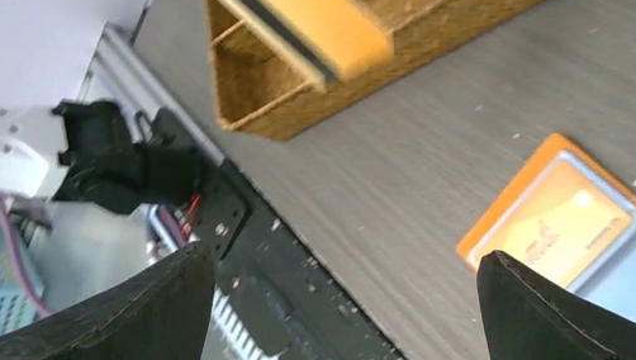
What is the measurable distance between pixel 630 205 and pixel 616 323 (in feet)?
0.792

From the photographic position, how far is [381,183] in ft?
1.388

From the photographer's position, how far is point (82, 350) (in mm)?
78

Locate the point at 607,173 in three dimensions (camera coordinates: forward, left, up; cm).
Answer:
(30.3, -16.6, 0.4)

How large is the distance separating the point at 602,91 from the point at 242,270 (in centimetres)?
34.4

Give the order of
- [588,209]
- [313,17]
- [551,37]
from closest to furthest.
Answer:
[313,17] → [588,209] → [551,37]

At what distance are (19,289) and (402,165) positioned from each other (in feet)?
1.861

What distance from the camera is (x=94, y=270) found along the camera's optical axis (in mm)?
720

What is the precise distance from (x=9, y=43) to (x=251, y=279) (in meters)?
0.461

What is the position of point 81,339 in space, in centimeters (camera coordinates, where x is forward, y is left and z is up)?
(8.1, 3.4, -2.3)

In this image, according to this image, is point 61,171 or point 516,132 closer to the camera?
point 516,132

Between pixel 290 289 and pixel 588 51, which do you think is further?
pixel 290 289

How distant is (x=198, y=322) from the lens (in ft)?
0.439

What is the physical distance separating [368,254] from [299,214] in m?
0.082

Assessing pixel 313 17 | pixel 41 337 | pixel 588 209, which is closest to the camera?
pixel 41 337

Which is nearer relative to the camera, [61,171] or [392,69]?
[392,69]

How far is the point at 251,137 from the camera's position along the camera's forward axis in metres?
0.536

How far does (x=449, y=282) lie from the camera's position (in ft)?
1.227

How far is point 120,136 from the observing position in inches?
19.70

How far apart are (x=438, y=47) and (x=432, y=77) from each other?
2.8cm

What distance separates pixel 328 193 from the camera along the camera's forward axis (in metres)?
0.460

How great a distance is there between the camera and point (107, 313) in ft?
0.304

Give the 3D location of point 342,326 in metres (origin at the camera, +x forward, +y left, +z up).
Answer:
(0.436, -0.020, -0.117)
